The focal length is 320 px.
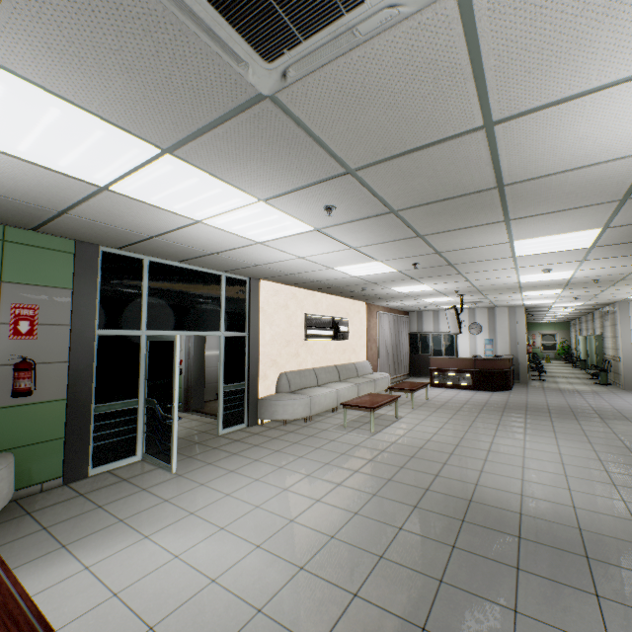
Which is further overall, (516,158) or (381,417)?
(381,417)

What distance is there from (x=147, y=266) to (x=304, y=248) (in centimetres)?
267

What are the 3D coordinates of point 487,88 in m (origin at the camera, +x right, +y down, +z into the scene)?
(0.94, -1.25, 1.74)

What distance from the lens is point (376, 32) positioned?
1.38 meters

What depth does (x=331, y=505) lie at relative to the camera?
3.65m

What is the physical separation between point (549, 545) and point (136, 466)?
5.20 meters

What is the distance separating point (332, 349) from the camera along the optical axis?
9.95m

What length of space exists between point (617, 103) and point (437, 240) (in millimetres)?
2599

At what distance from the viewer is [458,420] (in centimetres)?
742

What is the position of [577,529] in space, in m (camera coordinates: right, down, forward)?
(2.62, 2.14, 3.17)

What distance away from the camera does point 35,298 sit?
4.03 m

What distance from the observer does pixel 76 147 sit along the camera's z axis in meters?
2.27

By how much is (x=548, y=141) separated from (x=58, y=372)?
578cm

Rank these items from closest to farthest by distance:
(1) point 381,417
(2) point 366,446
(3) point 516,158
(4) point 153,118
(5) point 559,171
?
(4) point 153,118 → (3) point 516,158 → (5) point 559,171 → (2) point 366,446 → (1) point 381,417

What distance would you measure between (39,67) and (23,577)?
11.9ft

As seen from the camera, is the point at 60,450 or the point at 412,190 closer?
the point at 412,190

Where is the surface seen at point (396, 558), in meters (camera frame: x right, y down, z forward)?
(0.70, 2.12, 2.76)

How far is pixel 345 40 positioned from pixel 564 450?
6.72m

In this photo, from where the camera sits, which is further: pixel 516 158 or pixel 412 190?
pixel 412 190

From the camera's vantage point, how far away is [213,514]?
345 centimetres

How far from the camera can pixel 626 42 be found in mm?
1475

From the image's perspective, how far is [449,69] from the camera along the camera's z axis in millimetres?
1619

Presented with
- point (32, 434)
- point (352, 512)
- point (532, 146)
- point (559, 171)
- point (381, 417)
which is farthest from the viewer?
point (381, 417)
